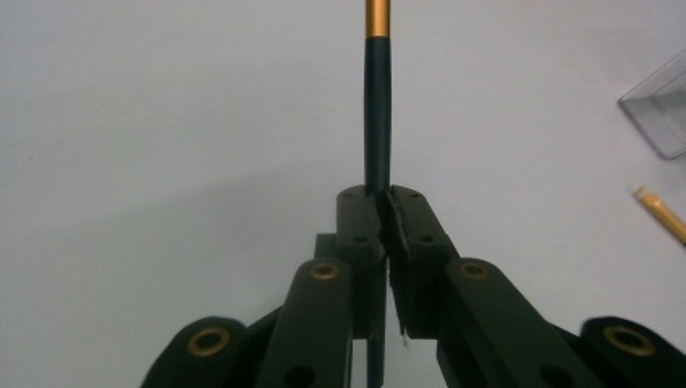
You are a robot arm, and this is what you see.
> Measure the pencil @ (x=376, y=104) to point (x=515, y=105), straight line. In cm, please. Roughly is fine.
approximately 20 centimeters
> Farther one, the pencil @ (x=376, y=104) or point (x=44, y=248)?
point (x=44, y=248)
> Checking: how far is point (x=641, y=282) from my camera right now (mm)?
approximately 199 millimeters
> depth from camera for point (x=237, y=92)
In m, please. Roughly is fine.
approximately 0.19 meters
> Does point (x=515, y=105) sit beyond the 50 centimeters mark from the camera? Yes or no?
no
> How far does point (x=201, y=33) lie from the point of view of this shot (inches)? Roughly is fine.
approximately 8 inches
